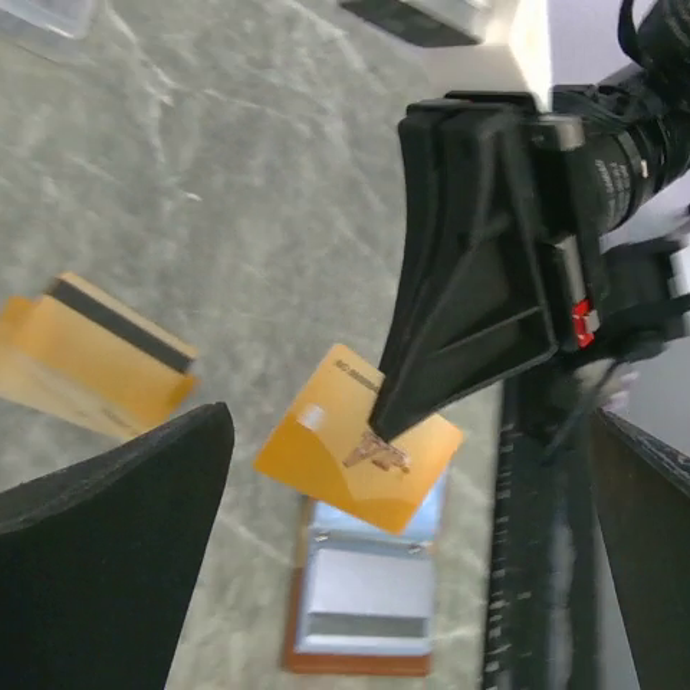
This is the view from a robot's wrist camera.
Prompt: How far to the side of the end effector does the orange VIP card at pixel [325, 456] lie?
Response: Left 3.4 cm.

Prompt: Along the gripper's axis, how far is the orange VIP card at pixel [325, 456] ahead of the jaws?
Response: 3.5 cm.

